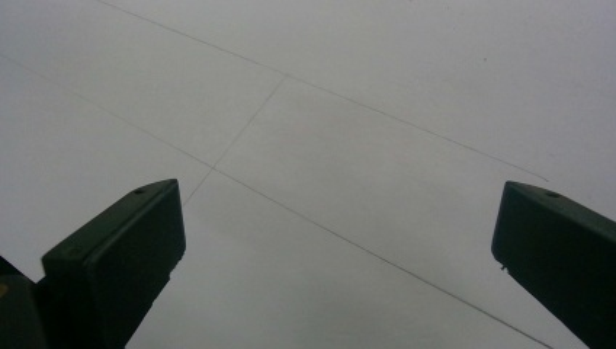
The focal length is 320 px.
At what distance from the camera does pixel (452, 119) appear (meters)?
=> Around 0.215 meters
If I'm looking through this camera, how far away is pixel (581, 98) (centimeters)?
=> Around 21.7 centimeters
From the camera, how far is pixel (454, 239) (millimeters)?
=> Around 178 millimeters
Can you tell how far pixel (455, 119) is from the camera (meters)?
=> Around 0.215 meters
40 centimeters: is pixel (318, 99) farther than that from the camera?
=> No
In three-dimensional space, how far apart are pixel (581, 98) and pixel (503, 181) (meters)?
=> Around 0.094 meters
